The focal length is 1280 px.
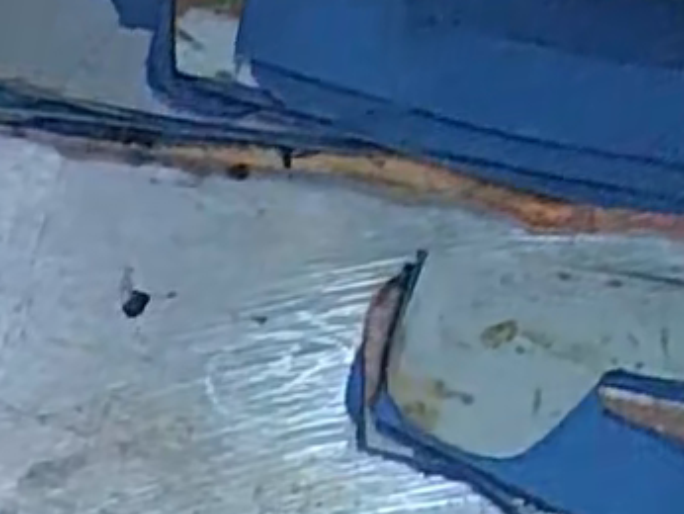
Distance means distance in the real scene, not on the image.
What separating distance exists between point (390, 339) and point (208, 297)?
0.07m

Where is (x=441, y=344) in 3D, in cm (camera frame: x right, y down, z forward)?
(2.9, 2.5, 36.8)

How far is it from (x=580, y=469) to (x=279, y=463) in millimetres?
87

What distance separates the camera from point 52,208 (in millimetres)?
424

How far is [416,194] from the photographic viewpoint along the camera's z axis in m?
0.42

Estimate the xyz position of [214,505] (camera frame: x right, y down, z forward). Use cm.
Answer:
(-3.7, 7.2, 37.1)

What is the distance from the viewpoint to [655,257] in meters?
0.40

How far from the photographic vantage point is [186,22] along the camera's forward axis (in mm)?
422

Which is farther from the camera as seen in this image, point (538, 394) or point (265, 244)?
point (265, 244)

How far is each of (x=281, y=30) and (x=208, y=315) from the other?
97 mm

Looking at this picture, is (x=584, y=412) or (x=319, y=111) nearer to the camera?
(x=584, y=412)

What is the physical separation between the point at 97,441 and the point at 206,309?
0.177 feet

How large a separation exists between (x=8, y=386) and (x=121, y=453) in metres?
0.04

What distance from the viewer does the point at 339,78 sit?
1.369 feet

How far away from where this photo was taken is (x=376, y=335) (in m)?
0.39

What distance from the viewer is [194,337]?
400mm

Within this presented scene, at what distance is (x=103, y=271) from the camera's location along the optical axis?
0.41 m

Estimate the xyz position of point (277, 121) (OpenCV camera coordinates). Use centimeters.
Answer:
(-2.2, -4.5, 42.8)

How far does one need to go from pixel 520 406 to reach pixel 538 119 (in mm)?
103

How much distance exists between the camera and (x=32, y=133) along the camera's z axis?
438 mm

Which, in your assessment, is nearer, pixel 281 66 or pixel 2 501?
pixel 2 501
